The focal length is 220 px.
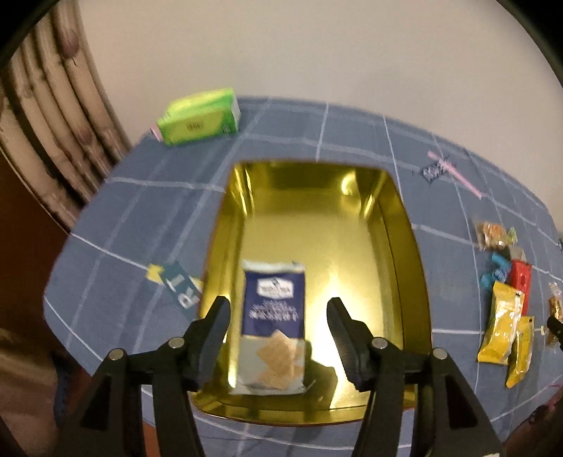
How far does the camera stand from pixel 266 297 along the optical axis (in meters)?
0.178

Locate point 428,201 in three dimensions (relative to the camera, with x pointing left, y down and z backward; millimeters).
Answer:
(-217, -59, -251)

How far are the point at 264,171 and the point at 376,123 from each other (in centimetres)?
29.3

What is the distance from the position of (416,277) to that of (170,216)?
0.914 ft

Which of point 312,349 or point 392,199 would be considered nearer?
point 312,349

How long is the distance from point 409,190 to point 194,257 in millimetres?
293

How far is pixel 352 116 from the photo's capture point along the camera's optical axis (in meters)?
0.365

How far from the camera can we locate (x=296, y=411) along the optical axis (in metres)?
0.142

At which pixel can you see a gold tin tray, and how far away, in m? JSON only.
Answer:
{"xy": [405, 246], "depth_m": 0.182}

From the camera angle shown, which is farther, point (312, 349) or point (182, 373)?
point (312, 349)

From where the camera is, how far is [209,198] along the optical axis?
0.846 feet

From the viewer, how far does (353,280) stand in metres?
0.201

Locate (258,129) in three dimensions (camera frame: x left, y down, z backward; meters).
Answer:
(0.033, -0.197, -0.339)

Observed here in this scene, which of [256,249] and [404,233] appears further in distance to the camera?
[256,249]

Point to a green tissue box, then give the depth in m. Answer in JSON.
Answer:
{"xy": [199, 118], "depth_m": 0.294}

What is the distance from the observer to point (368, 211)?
243 millimetres

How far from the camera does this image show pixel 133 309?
188mm

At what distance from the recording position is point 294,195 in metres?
0.255

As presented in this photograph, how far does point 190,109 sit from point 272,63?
0.217m

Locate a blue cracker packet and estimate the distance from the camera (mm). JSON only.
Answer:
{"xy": [273, 327], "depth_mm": 165}
